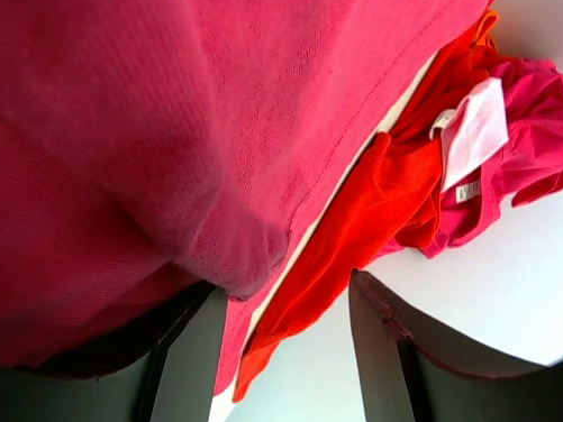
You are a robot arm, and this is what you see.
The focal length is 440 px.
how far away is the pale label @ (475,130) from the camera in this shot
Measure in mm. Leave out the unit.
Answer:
342
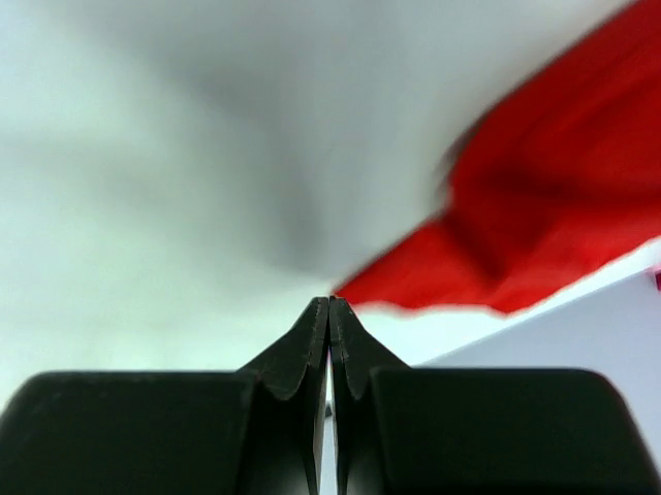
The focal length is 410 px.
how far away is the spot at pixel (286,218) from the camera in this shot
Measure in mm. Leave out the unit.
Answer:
112
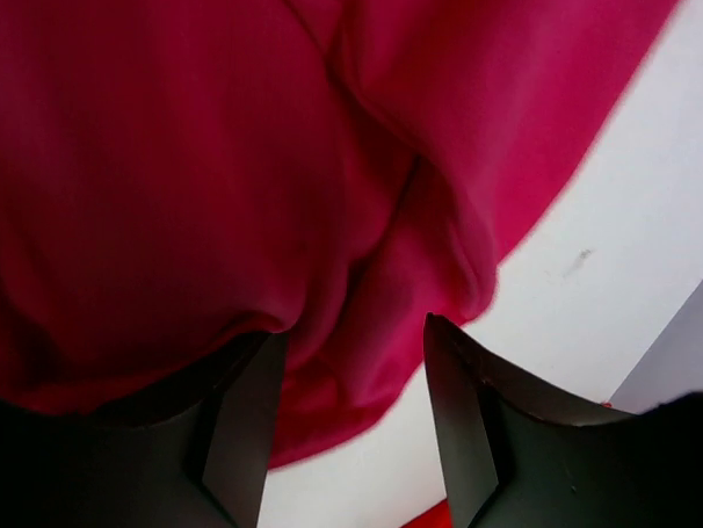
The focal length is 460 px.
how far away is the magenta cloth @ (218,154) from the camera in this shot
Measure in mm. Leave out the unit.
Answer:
98
